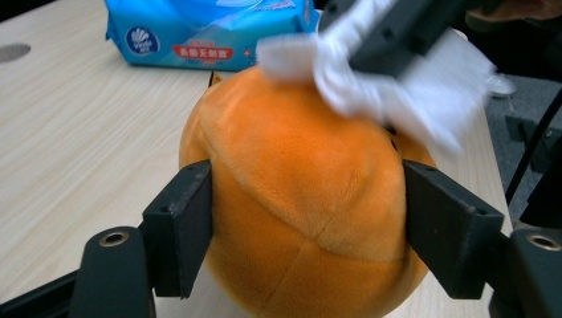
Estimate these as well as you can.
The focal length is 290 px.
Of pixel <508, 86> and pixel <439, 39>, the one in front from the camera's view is pixel <439, 39>.
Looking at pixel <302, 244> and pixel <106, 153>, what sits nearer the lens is pixel <302, 244>.
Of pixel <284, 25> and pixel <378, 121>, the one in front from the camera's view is pixel <378, 121>.
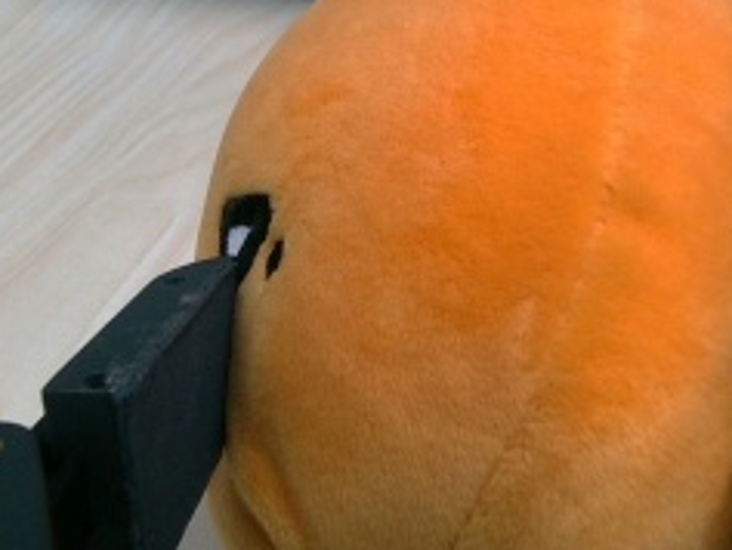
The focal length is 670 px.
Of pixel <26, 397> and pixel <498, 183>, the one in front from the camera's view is pixel <498, 183>.
